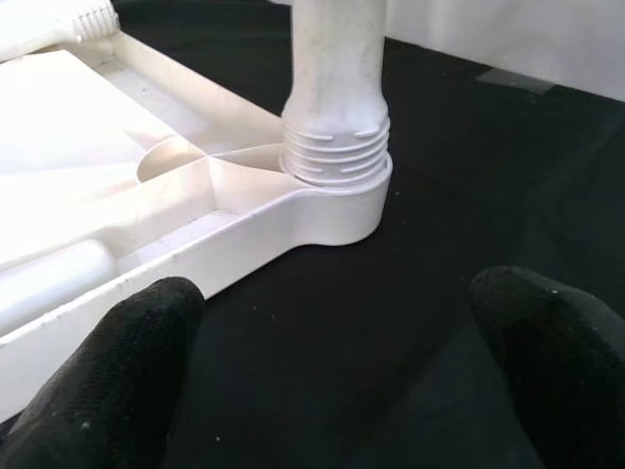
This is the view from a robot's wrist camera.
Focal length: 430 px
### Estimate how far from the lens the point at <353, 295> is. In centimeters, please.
23 cm

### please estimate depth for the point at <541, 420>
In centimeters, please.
8 cm

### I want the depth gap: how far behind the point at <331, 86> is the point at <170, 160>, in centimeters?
6 cm

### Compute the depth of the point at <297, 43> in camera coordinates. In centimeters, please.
20 cm

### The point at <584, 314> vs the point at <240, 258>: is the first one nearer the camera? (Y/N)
Y

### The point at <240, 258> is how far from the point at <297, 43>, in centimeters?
11 cm

